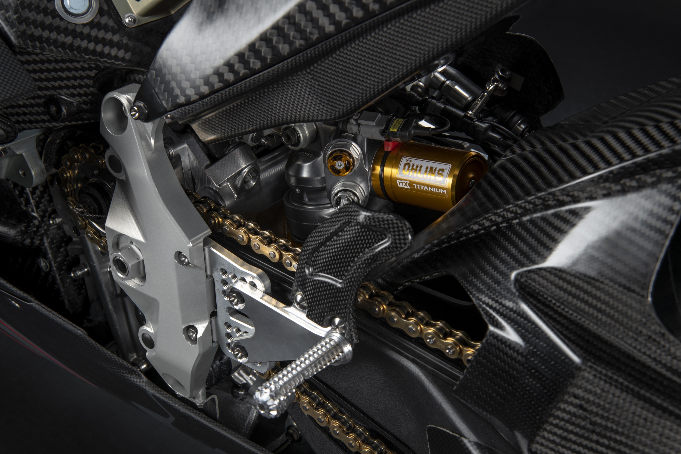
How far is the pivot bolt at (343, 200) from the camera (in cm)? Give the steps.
Endpoints: (332, 203), (356, 194)
Physical span ≈ 2.1 cm
Span in pixels = √((356 − 332)² + (203 − 194)²) = 26 px
Focal length ≈ 1040 px
Depth = focal length × physical span / span in pixels = 1040 × 2.1 / 26 = 84.0 cm
